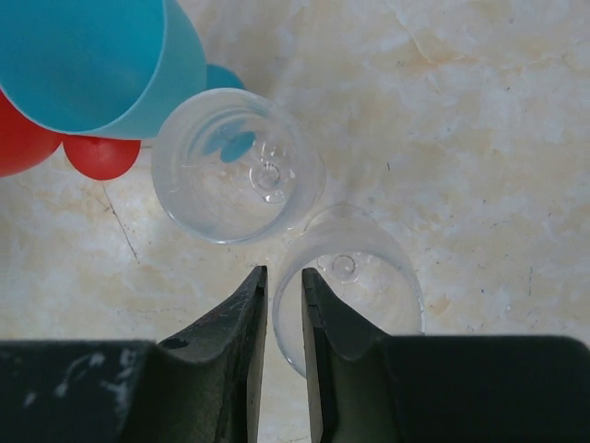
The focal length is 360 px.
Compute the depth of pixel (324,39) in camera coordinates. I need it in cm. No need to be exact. It's about 30 centimetres away.
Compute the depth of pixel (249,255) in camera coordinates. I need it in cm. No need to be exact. It's about 32 centimetres away.
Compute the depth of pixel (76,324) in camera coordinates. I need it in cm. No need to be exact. It's about 35 centimetres away.
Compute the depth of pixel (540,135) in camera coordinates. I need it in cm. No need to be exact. It's about 29 centimetres away.
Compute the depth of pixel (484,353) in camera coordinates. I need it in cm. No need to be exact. It's about 3 centimetres away.
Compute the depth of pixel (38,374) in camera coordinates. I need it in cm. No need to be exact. It's about 3 centimetres away.
